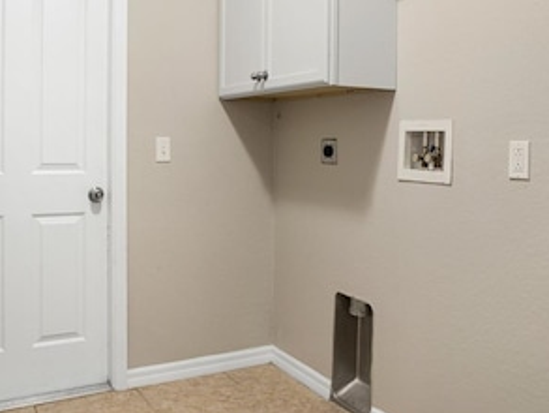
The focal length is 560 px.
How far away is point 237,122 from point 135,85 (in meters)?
0.56

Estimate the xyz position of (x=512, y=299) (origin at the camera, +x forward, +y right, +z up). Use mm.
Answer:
(1842, 732, -277)

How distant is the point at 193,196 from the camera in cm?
275

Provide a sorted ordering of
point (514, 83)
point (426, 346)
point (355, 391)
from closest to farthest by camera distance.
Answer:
1. point (514, 83)
2. point (426, 346)
3. point (355, 391)

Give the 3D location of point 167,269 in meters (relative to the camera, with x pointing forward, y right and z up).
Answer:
(2.73, -0.52, -0.29)

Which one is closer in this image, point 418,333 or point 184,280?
point 418,333

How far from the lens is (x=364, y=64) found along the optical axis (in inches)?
81.7

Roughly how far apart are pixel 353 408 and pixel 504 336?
885 mm

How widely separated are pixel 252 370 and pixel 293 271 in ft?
1.82

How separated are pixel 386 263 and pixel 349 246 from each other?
231 millimetres

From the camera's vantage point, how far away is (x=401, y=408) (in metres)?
2.27

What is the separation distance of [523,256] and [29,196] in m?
1.94

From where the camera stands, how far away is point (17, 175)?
7.72ft

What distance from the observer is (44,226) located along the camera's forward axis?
2.44m

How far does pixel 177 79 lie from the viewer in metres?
2.63

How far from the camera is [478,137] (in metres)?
1.88

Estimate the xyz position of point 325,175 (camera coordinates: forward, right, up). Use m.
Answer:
(2.59, 0.23, 0.15)

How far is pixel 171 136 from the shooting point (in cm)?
265

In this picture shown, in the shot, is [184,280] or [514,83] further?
[184,280]

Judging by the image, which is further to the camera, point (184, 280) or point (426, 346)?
point (184, 280)

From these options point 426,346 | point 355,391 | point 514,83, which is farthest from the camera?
point 355,391

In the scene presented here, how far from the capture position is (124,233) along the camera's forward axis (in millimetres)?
2574

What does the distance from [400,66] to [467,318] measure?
930 millimetres
